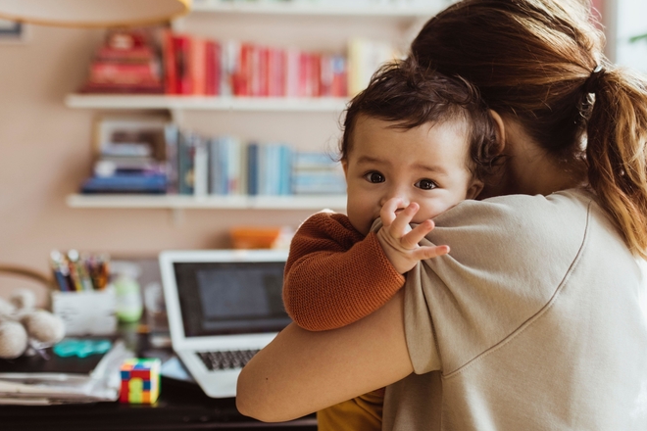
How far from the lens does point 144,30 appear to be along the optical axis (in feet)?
10.6

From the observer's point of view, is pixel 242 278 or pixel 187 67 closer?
pixel 242 278

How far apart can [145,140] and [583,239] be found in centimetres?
293

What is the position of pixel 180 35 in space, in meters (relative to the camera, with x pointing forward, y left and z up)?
(3.17, 0.71, 0.89)

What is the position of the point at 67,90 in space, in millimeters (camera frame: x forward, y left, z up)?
(3334, 1342, 654)

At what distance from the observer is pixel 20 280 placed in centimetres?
341

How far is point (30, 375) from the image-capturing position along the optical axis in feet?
3.80

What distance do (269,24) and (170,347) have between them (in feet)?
7.58

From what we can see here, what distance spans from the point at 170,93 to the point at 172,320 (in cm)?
190

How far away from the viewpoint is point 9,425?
3.56 ft

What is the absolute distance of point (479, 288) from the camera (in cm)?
67

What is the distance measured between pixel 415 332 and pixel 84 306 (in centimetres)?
118

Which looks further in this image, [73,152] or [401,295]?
[73,152]

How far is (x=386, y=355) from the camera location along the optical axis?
704mm

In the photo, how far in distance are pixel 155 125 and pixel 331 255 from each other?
2.76m

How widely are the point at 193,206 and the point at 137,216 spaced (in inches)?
16.2

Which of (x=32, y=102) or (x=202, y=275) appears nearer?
(x=202, y=275)

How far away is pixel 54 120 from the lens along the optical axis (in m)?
3.34

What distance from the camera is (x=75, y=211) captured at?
340cm

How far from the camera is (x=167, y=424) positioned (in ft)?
3.68

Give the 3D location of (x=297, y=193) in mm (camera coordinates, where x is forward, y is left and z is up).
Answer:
(3282, 133, 112)

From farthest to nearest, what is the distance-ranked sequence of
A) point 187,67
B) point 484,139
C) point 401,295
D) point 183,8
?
1. point 187,67
2. point 183,8
3. point 484,139
4. point 401,295

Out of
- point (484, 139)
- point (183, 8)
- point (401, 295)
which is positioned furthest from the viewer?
point (183, 8)
